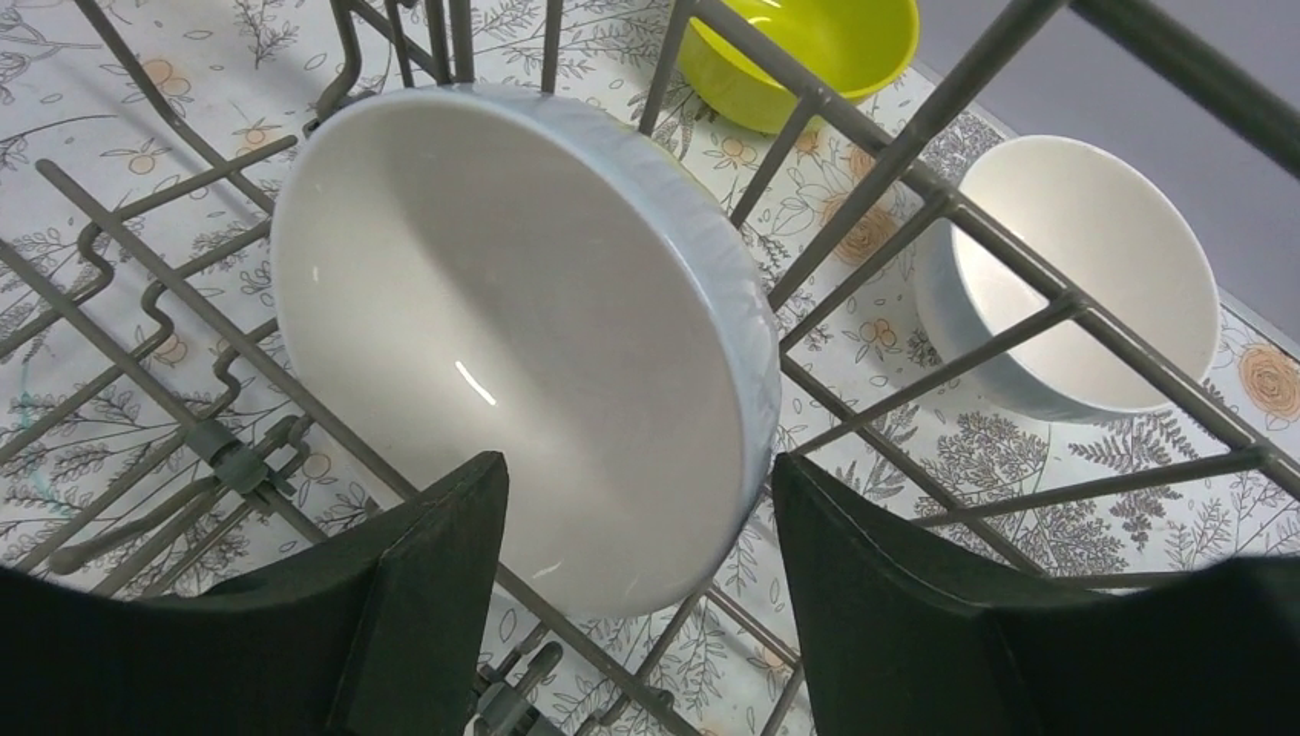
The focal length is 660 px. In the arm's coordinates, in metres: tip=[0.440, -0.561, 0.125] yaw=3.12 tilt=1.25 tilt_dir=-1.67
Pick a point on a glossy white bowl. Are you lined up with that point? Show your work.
Glossy white bowl: at (521, 302)
Where the gripper would land if it went straight down: (640, 461)
Error right in the image ≈ -0.030 m
Error up in the image ≈ 0.037 m
Image right, in the arm's axes = (cos(yaw), sin(yaw)) = (cos(3.12), sin(3.12)) = (-1.000, 0.022)
Image up, in the arm's axes = (-sin(yaw), cos(yaw)) = (-0.022, -1.000)
Move = error right * image right + error up * image up = -0.030 * (-1.000, 0.022) + 0.037 * (-0.022, -1.000) = (0.029, -0.038) m
Goal = tip + move = (0.440, -0.561) + (0.029, -0.038) = (0.469, -0.599) m
Length of the move = sqrt(0.029^2 + (-0.038)^2) = 0.048 m
Lined up (within 0.02 m)? 0.048 >= 0.02, so no
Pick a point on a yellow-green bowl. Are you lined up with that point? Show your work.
Yellow-green bowl: at (851, 39)
Where the gripper would land if it went straight down: (640, 461)
Error right in the image ≈ 0.116 m
Error up in the image ≈ 0.231 m
Image right, in the arm's axes = (cos(yaw), sin(yaw)) = (cos(3.12), sin(3.12)) = (-1.000, 0.022)
Image up, in the arm's axes = (-sin(yaw), cos(yaw)) = (-0.022, -1.000)
Move = error right * image right + error up * image up = 0.116 * (-1.000, 0.022) + 0.231 * (-0.022, -1.000) = (-0.121, -0.228) m
Goal = tip + move = (0.440, -0.561) + (-0.121, -0.228) = (0.319, -0.789) m
Length of the move = sqrt((-0.121)^2 + (-0.228)^2) = 0.258 m
Lined up (within 0.02 m)? 0.258 >= 0.02, so no
